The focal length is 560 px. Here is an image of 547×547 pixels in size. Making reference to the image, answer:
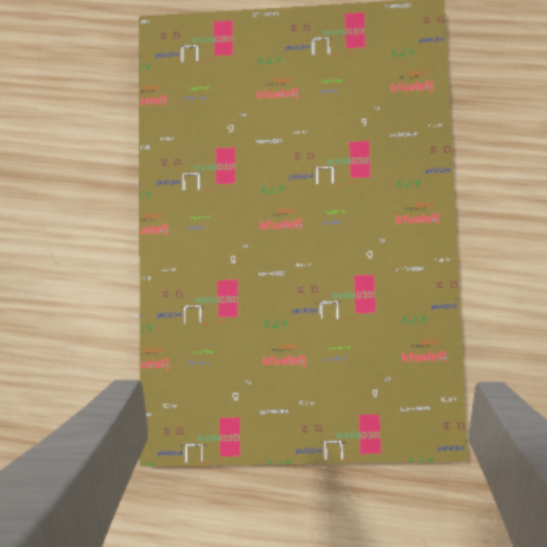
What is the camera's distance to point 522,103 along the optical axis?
0.262 meters

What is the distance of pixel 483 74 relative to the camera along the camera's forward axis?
266 mm

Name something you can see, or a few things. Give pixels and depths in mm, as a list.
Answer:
- book (298, 237): 250 mm

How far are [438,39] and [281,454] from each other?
19.9cm

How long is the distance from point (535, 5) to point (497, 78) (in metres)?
0.040

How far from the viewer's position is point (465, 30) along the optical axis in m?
0.270

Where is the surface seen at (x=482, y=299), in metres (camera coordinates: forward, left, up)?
(0.249, -0.095, -0.012)

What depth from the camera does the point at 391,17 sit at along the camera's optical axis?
263 mm

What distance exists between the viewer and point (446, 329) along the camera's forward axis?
9.34 inches

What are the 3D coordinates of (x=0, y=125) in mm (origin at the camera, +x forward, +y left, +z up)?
(285, 133, 72)

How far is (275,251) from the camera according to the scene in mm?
250

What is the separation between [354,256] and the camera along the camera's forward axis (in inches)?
9.70

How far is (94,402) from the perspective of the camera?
10.8cm
